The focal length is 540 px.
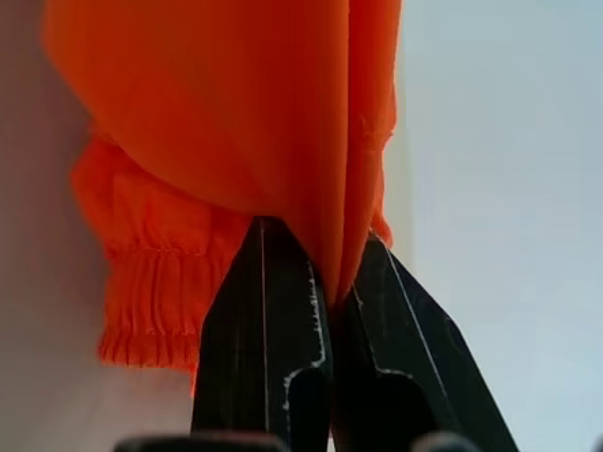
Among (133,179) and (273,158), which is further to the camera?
(133,179)

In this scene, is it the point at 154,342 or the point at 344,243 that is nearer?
the point at 344,243

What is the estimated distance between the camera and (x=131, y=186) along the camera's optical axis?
4.20 inches

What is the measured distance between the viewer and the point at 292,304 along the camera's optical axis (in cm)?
6.4

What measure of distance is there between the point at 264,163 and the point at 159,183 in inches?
1.41

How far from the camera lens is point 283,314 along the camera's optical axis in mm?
64

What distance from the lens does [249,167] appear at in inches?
3.24

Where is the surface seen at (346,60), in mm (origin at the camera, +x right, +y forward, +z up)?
(5, 63, 19)

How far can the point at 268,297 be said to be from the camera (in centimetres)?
6.5

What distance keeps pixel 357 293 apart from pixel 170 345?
6.4 cm

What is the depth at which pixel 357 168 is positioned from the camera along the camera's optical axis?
67 mm

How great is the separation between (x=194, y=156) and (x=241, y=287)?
1.40 inches

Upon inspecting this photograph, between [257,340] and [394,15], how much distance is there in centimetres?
4.2

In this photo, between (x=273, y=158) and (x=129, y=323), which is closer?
(x=273, y=158)

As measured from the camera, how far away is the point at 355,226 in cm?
6.9

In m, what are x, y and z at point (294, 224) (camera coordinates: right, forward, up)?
(-0.001, 0.072, 0.000)

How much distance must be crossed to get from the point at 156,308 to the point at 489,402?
75 mm

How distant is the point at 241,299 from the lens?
0.066 metres

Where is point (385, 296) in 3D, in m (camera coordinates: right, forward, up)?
(0.010, 0.067, -0.009)

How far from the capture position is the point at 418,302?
6.8 centimetres
